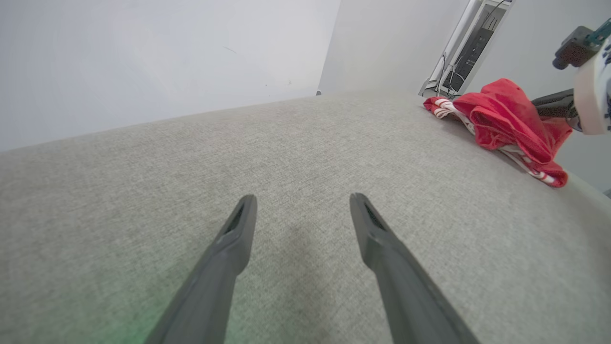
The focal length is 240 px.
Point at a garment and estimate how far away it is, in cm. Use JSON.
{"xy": [506, 114], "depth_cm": 28.6}
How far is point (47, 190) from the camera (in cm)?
11.7
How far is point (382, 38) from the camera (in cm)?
74.9
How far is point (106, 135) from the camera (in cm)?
16.3
